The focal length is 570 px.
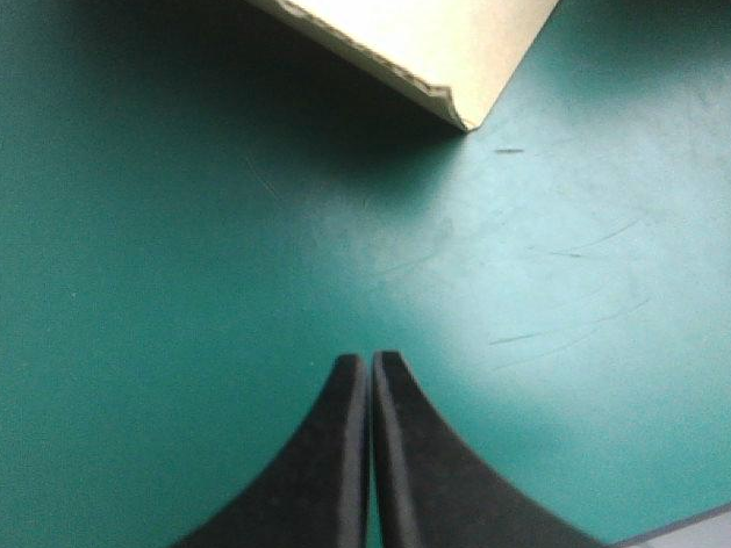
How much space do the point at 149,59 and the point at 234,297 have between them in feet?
0.296

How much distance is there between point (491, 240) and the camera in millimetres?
188

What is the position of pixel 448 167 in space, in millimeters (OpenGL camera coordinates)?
(27, 36, -190)

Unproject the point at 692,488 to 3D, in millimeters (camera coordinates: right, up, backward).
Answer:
(98, -64, -178)

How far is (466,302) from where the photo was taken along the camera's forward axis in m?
0.187

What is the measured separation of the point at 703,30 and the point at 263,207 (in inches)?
6.10

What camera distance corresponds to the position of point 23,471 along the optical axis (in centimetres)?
19.7

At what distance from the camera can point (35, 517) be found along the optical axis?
0.196 meters

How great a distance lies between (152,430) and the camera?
0.194m

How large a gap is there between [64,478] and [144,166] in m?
0.108

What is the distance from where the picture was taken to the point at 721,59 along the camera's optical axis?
184 millimetres

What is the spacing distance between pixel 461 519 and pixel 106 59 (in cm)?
20.0

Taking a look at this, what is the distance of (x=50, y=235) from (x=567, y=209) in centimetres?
17.6

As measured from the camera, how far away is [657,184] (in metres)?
0.184

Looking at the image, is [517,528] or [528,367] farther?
[528,367]

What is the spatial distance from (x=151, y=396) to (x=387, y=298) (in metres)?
0.085

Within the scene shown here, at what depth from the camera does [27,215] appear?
0.663 ft

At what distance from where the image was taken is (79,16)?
204 millimetres

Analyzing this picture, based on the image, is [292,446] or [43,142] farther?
[43,142]

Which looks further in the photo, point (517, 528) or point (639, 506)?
point (639, 506)

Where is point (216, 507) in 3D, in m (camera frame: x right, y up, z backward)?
(-0.048, -0.076, -0.191)
